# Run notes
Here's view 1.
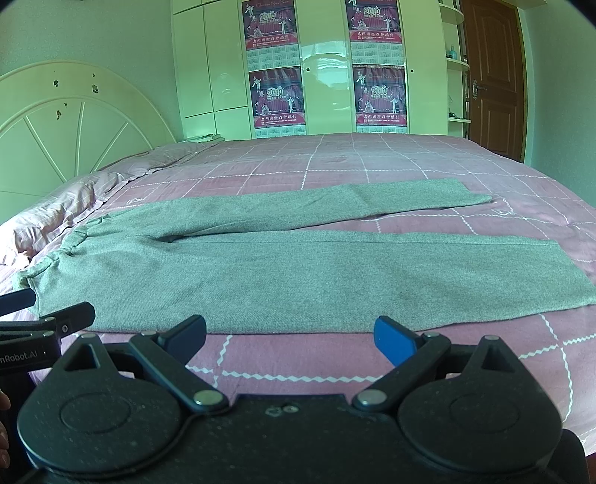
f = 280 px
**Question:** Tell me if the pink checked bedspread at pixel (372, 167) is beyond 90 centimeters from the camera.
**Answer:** no

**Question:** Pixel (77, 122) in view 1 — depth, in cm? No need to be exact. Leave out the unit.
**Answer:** 91

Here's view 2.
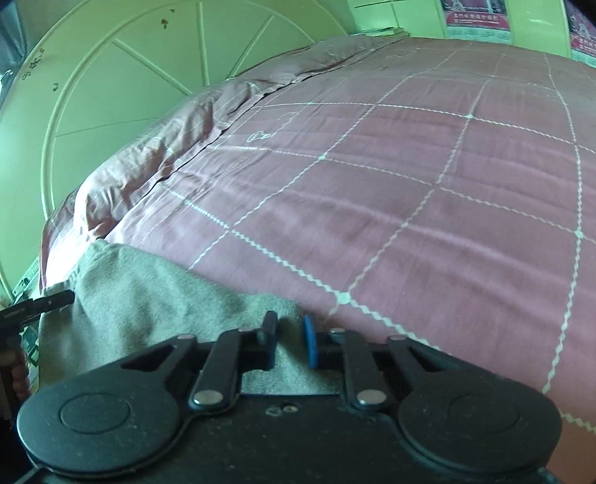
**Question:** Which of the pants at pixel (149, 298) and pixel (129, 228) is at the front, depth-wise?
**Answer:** pants at pixel (149, 298)

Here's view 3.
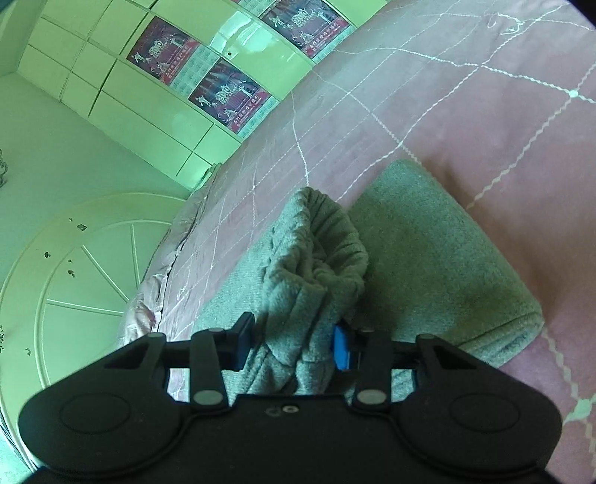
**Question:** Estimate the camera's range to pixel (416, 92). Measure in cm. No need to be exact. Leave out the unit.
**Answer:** 29

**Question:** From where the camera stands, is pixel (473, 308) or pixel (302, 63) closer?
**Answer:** pixel (473, 308)

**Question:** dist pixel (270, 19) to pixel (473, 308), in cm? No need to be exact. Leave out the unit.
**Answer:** 197

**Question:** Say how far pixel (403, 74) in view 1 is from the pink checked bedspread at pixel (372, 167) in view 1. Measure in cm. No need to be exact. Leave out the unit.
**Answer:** 151

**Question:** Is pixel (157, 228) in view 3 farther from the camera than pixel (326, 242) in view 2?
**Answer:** yes

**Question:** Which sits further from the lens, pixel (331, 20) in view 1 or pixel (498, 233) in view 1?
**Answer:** pixel (331, 20) in view 1

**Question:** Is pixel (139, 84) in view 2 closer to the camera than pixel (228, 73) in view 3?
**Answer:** yes

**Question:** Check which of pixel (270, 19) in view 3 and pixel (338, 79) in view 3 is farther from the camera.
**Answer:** pixel (270, 19) in view 3

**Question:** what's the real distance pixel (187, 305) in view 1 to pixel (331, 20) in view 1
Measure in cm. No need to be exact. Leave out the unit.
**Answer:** 209

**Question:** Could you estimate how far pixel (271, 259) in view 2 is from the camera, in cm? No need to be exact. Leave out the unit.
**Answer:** 25

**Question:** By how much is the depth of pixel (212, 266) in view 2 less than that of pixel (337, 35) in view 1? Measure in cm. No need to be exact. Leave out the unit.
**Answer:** 123

